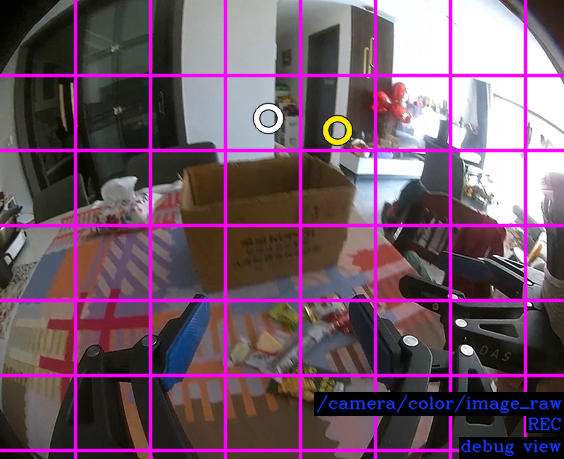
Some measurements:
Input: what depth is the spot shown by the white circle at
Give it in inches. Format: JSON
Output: {"value_in": 51.1}
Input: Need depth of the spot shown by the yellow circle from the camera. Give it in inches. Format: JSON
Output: {"value_in": 95.1}
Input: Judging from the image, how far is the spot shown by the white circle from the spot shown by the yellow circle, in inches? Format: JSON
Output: {"value_in": 58.4}
